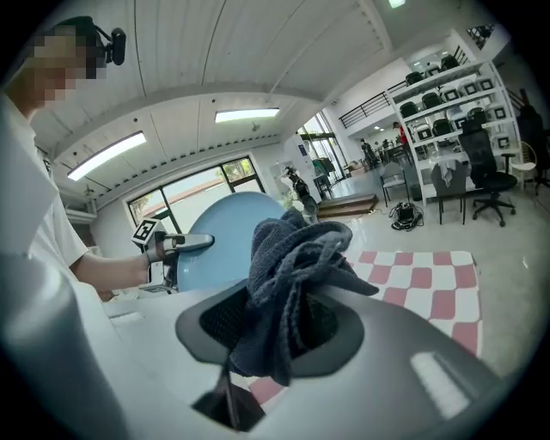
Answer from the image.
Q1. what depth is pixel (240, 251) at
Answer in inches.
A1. About 9.4 inches.

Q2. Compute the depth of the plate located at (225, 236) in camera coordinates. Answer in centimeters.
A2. The camera is 26.3 centimeters from the plate located at (225, 236).

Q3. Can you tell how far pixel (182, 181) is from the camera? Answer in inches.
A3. I'd say 121.3 inches.

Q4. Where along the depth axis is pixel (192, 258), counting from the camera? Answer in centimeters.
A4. Somewhere near 23.7 centimeters.

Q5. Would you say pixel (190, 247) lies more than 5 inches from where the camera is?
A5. Yes.

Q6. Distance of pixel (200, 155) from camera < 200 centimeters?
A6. No.

